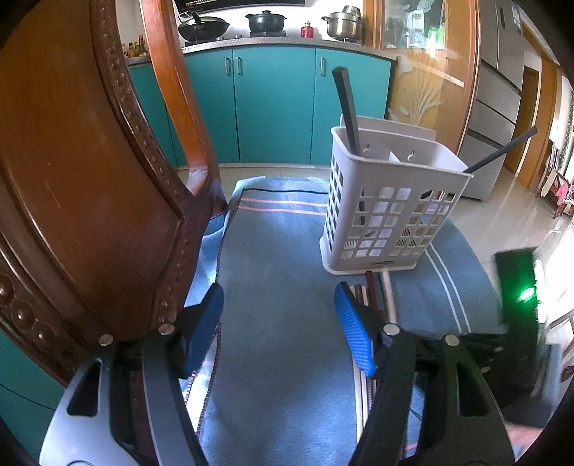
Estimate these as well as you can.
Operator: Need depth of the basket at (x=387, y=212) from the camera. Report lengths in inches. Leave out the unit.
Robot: 7.3
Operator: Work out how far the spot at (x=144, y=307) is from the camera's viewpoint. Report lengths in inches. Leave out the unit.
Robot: 4.8
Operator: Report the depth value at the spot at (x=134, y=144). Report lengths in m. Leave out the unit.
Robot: 0.127
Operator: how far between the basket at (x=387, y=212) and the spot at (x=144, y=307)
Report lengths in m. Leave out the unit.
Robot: 0.213
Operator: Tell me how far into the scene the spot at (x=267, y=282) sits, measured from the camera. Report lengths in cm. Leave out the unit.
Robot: 24.0
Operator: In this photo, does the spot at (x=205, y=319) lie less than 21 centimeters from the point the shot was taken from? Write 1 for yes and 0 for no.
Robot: 1
